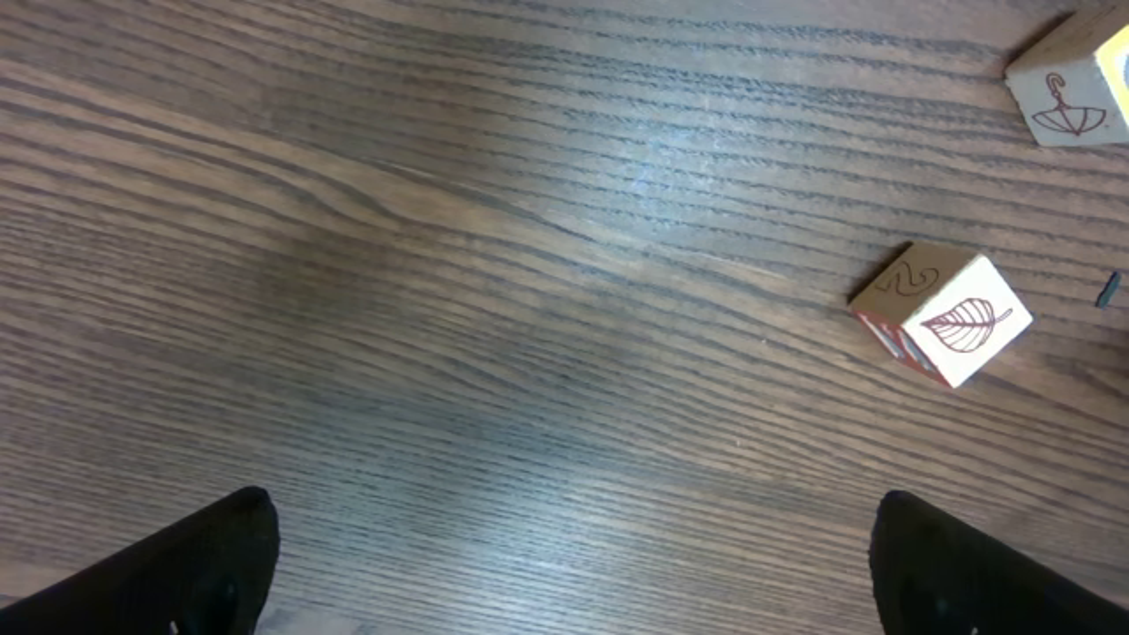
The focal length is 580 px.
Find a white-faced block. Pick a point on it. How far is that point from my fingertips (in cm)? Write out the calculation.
Where the fingertips would meet: at (561, 521), depth ≈ 9.5 cm
White-faced block: at (942, 311), depth ≈ 16.4 cm
Ahead = object depth − fingertip depth = 16.4 − 9.5 = 6.9 cm
Right of the fingertips ≈ 11.0 cm
Down from the fingertips ≈ -3.6 cm
Straight-line distance = √(ahead² + right² + down²) = √(6.9² + 11.0² + (-3.6)²) = 13.5 cm
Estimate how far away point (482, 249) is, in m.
0.182
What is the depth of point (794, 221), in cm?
18.7
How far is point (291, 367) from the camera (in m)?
0.186
